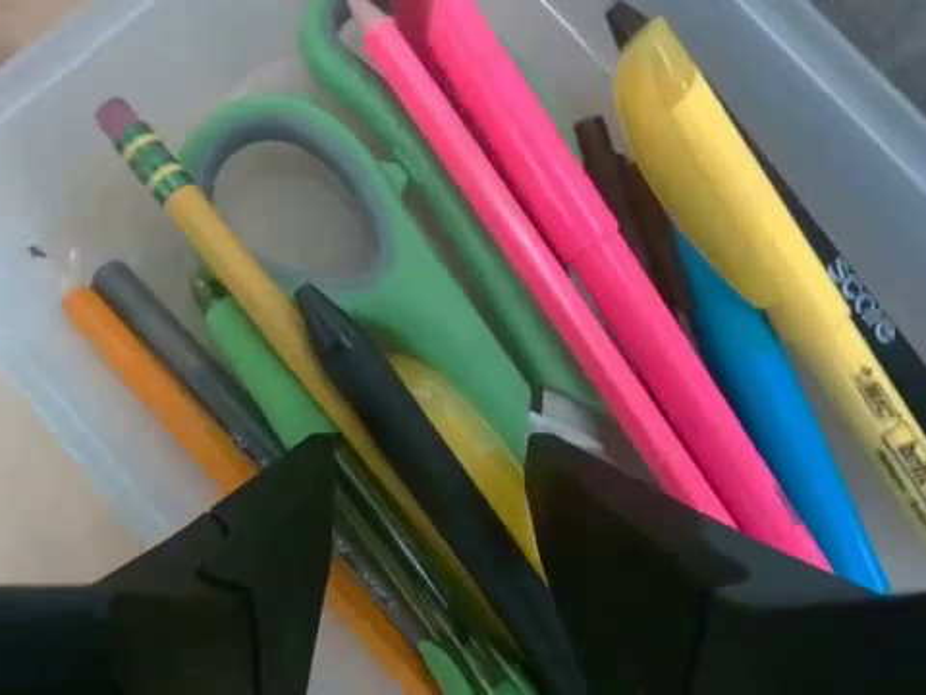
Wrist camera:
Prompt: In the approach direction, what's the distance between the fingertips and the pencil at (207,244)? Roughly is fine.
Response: ~13 mm

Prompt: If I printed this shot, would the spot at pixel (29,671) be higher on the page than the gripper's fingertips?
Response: No

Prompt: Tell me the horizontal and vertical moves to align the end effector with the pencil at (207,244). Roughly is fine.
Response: Left 39 mm; up 35 mm

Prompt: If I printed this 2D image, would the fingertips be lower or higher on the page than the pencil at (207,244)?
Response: Lower

